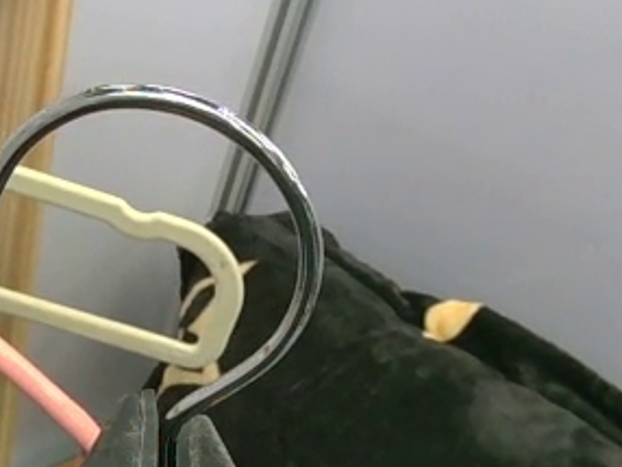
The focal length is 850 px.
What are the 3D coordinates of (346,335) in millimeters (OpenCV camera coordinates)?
(26, 78, 652)

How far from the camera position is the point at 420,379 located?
62.7 centimetres

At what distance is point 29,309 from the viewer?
14.09 inches

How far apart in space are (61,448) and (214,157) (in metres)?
0.34

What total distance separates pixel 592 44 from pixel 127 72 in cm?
35.7

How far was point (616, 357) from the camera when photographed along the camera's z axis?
720 millimetres

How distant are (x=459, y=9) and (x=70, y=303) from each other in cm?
42.4

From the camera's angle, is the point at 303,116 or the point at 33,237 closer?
the point at 33,237

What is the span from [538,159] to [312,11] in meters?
0.24

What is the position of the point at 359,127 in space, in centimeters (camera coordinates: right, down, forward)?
(4.2, -9.6, 80.6)

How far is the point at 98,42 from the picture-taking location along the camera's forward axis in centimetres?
65.3

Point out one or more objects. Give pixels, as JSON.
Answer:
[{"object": "chrome hook", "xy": [270, 157]}]

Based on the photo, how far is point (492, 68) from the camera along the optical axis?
733 millimetres

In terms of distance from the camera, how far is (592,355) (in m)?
0.73

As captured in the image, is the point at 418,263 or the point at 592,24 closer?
the point at 592,24

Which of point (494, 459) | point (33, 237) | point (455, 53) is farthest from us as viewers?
point (455, 53)

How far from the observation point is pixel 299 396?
0.62m

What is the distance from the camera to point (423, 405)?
0.61 metres
